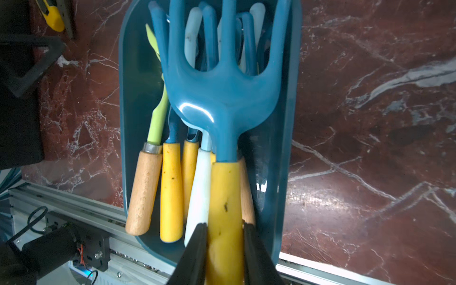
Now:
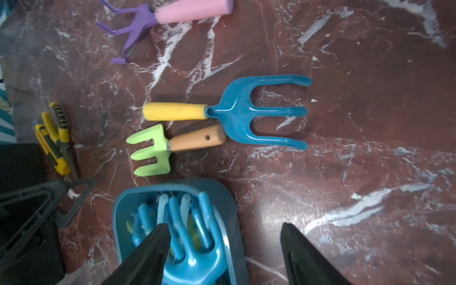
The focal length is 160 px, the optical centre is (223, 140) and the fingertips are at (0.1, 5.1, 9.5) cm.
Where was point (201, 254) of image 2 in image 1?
[242, 74]
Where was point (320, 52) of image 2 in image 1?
out of view
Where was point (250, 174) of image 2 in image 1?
[314, 20]
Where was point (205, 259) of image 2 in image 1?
[247, 82]
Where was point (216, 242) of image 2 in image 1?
[272, 59]
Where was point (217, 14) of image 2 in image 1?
out of view
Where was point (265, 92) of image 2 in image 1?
out of view
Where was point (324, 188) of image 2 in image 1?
[419, 34]
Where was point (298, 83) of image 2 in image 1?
out of view
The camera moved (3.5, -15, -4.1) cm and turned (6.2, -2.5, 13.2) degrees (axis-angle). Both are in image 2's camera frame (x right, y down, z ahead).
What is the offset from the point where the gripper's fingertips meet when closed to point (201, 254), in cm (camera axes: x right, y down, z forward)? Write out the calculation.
Same point in image 1: (242, 74)
Lens distortion: small
Without the rotation = (242, 74) rotated by (-6.2, 2.5, -13.2) degrees = (235, 90)
Parallax in y = 90 - 254 = -164 px
Pixels from centre = 90 - 140 = -50 px
Depth = (focal length * move down - pixels from centre * move ahead) / parallax = (160 * (-15) - (-50) * (-4.1)) / (-164) = (-2400 - 205) / (-164) = -2605 / (-164) = 15.9 cm
Right of the camera: about -2.2 cm
Down from the camera: about 10.6 cm
From the fingertips = (right, down, depth) - fingertips = (-2.2, 10.6, 15.9) - (0.1, 5.1, 9.5) = (-2.3, 5.5, 6.4) cm
Between the fingers? no
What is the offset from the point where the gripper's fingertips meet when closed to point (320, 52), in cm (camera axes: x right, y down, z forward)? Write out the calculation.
Same point in image 1: out of view, so can't triangulate
Estimated depth: about 16.5 cm
Right of the camera: about 10.0 cm
Down from the camera: about -8.4 cm
From the fingertips = (right, down, depth) - fingertips = (10.0, -8.4, 16.5) - (0.1, 5.1, 9.5) = (9.9, -13.5, 7.0) cm
Between the fingers? no
